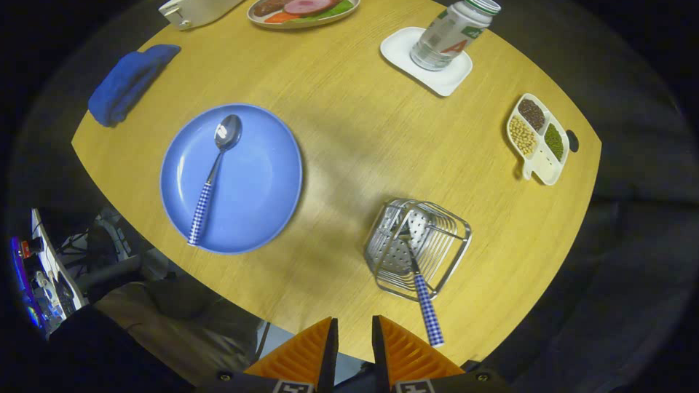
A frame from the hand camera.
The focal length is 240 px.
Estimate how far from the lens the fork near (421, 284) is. 217 mm
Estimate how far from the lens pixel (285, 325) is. 295 mm
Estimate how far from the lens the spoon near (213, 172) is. 279 mm
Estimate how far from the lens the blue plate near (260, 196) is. 291 mm
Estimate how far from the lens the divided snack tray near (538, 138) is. 312 mm
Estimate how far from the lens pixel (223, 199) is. 287 mm
